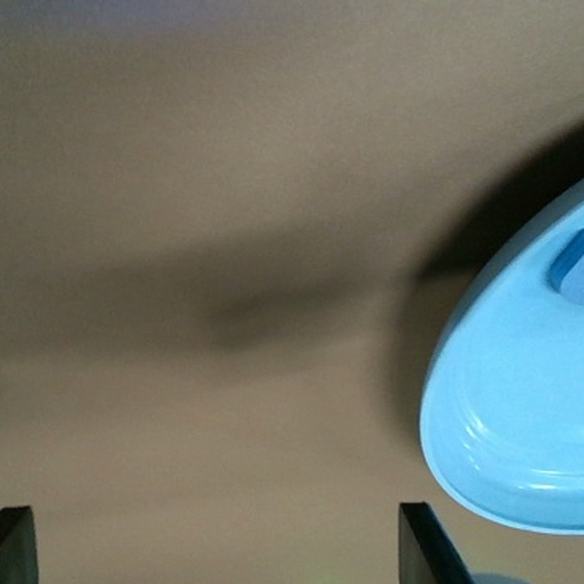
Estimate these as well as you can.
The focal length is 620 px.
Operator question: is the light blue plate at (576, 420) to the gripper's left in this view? No.
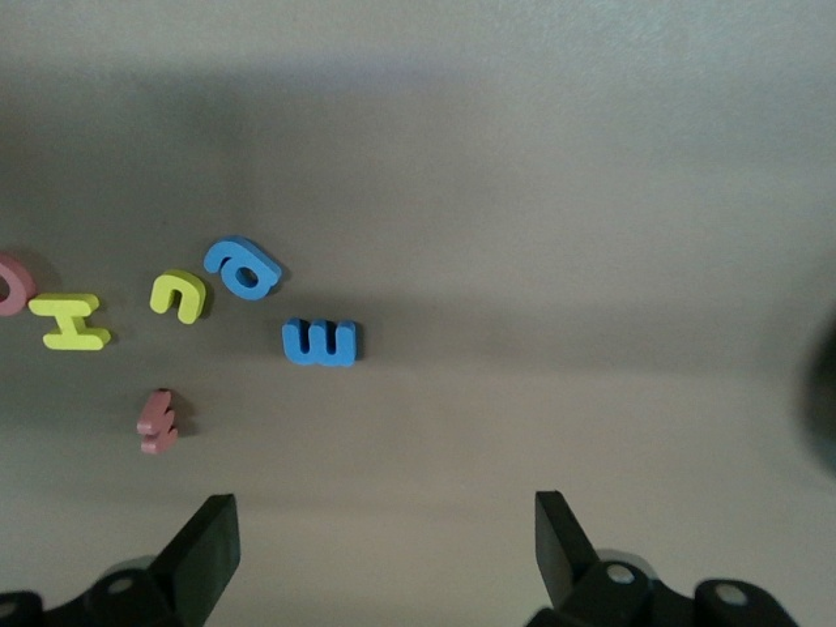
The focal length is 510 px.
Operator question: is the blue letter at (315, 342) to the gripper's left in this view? Yes.
